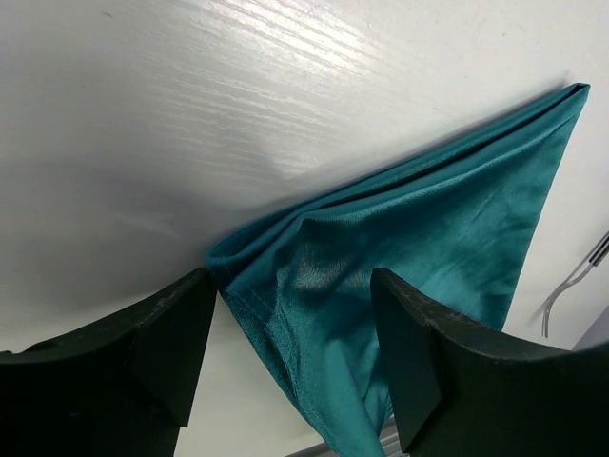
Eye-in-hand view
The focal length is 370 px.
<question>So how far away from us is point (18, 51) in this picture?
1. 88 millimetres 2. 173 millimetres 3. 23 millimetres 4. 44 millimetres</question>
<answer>1. 88 millimetres</answer>
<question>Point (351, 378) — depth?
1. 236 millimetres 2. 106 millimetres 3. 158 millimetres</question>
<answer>1. 236 millimetres</answer>
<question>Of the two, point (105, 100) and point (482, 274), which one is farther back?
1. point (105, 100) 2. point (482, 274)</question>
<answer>2. point (482, 274)</answer>
